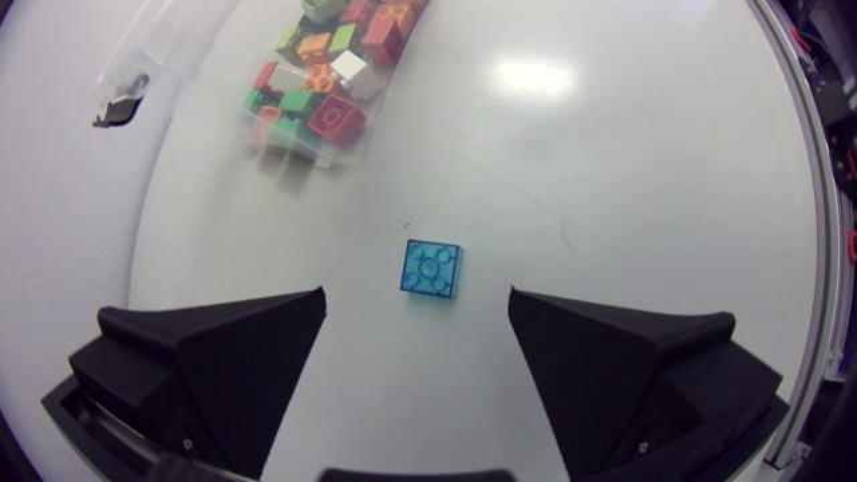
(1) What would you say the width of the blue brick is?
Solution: A gripper closing on the blue brick needs an opening of about 3 cm.
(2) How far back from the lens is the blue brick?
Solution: The camera sees the blue brick at a depth of 18 cm.
